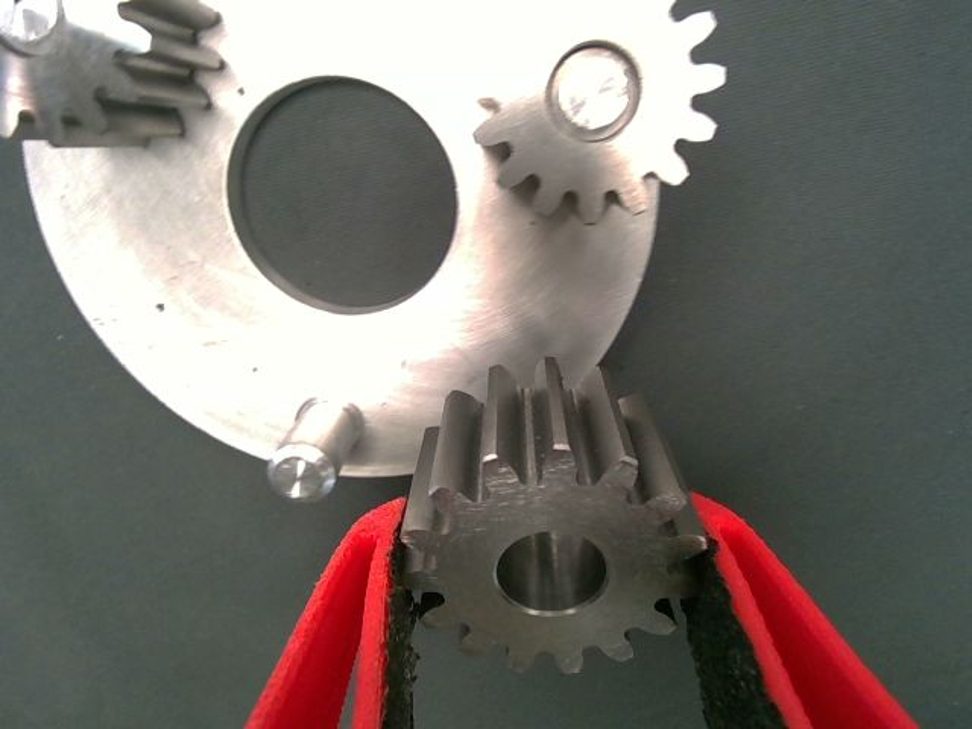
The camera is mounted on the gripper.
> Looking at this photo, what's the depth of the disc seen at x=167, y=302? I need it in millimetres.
134 mm
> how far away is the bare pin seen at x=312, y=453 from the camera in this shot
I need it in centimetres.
12.2 cm
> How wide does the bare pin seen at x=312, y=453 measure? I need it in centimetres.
1.3 cm
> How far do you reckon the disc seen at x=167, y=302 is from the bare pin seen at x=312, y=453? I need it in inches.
2.0 in
